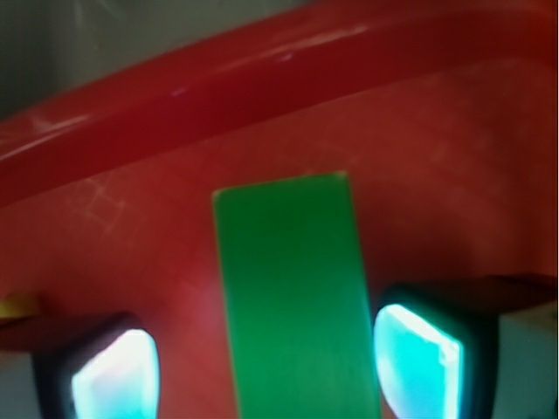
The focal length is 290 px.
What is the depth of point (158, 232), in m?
0.09
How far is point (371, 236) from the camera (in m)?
0.09
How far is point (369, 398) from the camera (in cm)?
6.8
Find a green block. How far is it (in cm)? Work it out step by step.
Location: (296, 296)
Edge pixels: (226, 310), (368, 294)
Apparent size = sqrt((368 - 226)**2 + (310 - 294)**2) = 143 px
True size ~ 3.5 cm
Depth = focal length * true size / apparent size = 290 * 3.5 / 143 = 7.1 cm
